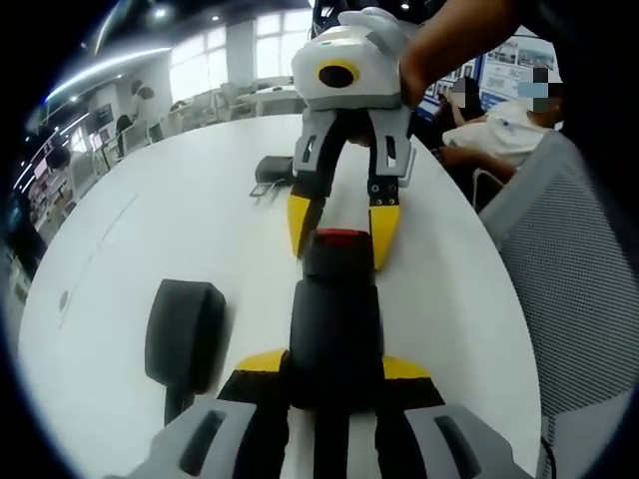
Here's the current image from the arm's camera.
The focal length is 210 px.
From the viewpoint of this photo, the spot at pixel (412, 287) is 15 cm away.
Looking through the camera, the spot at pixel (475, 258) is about 17 cm away.
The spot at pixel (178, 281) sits 12 cm from the camera.
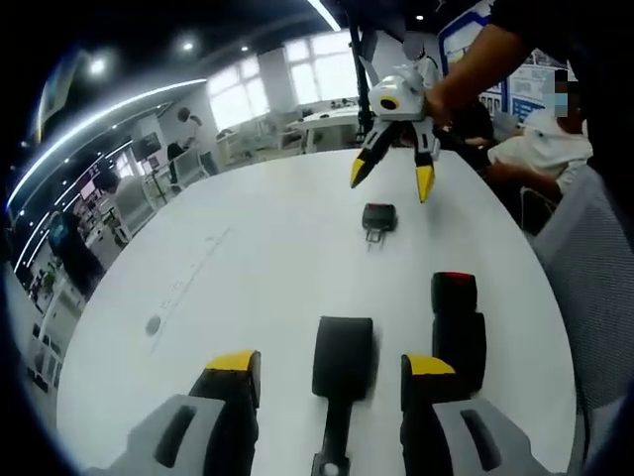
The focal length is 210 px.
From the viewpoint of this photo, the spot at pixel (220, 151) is 322 cm away.
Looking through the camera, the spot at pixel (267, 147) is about 313 cm away.
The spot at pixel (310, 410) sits 15 cm from the camera.
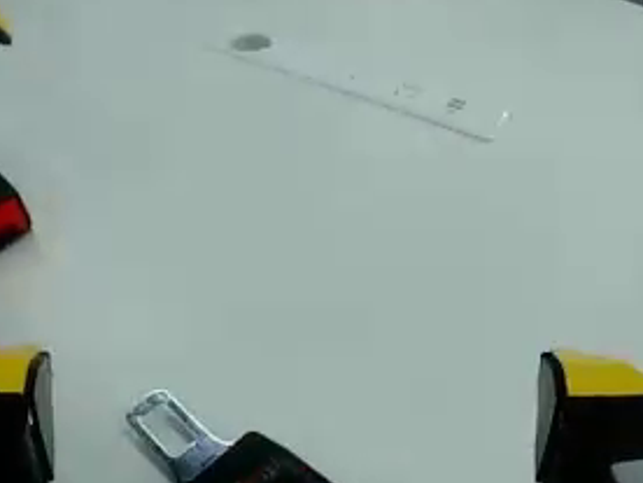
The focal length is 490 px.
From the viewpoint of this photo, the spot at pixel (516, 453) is 20 cm away.
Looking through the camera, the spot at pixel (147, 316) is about 24 cm away.
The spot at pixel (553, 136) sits 39 cm from the camera.
